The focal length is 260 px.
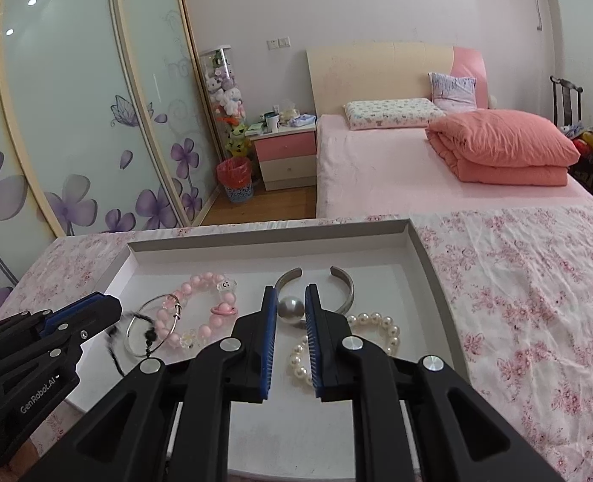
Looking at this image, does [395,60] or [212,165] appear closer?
[395,60]

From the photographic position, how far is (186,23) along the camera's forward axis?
1410 mm

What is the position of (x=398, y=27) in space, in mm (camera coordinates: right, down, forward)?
(795, -1596, 1388)

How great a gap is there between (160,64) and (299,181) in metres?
1.32

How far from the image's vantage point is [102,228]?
95.1cm

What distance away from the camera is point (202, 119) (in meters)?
1.86

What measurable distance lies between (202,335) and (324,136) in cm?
150.6

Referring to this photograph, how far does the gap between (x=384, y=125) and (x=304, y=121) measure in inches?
22.61

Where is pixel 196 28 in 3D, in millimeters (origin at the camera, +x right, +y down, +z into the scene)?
(-802, -1703, 1486)

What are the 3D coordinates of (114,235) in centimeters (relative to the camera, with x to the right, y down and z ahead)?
(-31.4, -0.6, 37.8)

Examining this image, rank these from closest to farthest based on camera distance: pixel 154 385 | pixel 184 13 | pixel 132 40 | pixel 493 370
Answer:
pixel 154 385 → pixel 493 370 → pixel 132 40 → pixel 184 13

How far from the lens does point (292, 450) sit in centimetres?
12.4

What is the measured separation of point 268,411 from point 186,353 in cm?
8.6

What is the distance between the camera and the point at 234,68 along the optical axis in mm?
1720

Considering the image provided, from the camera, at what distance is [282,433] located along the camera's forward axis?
134 mm

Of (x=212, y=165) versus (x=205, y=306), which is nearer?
(x=205, y=306)

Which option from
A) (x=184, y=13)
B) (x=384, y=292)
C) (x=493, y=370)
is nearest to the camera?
(x=493, y=370)

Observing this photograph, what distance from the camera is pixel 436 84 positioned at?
1.48m

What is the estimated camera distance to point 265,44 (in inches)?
62.52

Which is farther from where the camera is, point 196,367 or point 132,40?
point 132,40

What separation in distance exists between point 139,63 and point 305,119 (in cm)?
120.3

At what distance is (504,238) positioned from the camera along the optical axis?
227 millimetres

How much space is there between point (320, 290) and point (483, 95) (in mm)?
2299
